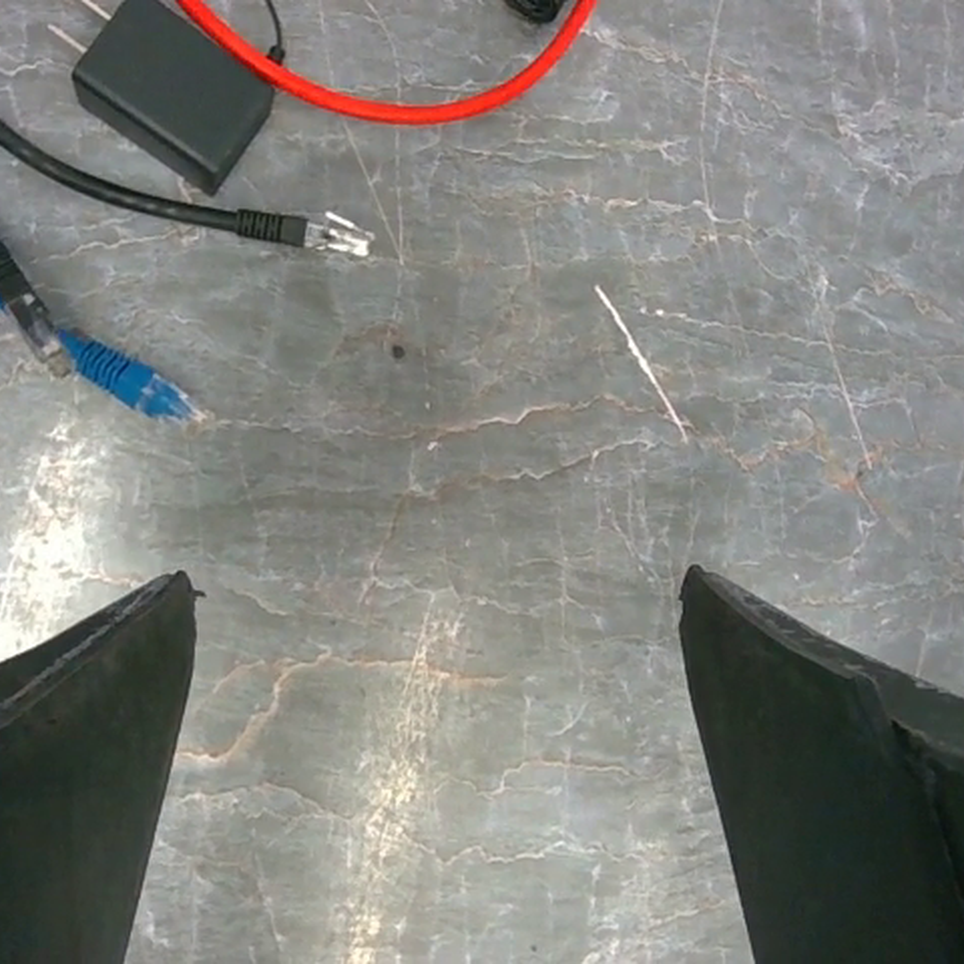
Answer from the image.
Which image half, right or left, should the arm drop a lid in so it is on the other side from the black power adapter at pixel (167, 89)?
right
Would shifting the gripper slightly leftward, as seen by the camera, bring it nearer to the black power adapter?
yes
